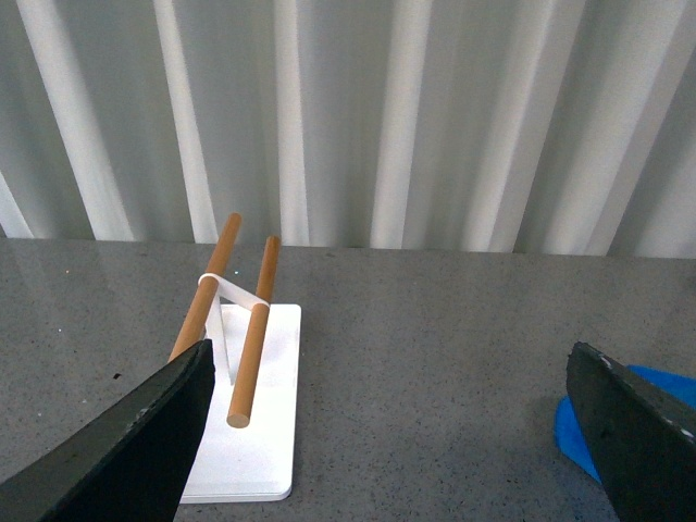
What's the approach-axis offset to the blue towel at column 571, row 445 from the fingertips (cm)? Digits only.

17.2

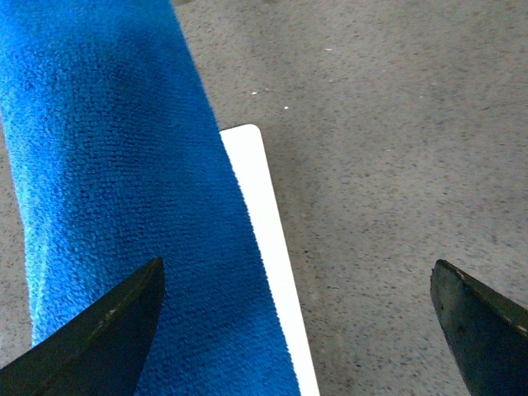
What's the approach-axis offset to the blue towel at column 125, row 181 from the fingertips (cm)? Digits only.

3.0

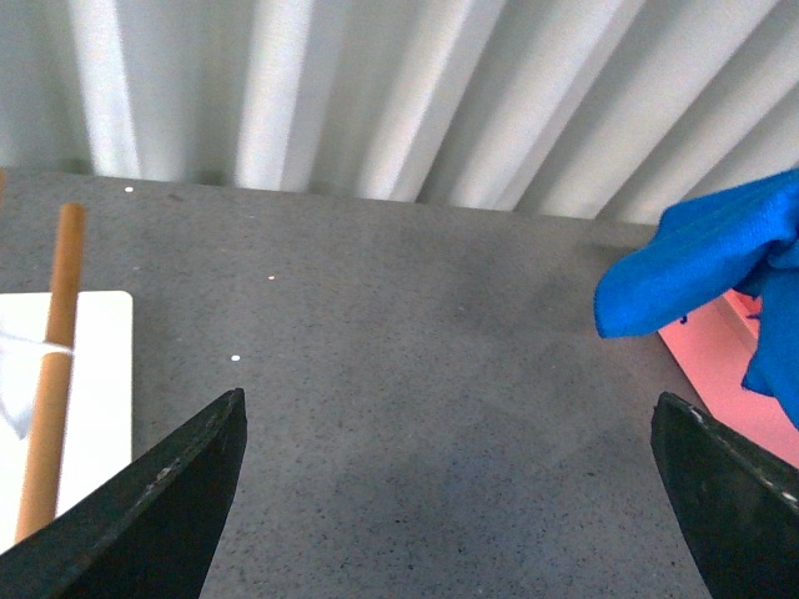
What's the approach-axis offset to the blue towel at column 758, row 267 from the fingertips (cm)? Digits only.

22.1

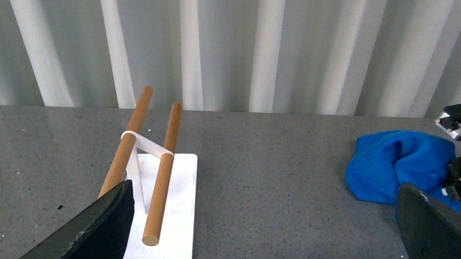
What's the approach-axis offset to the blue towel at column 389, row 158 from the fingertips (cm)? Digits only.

28.6

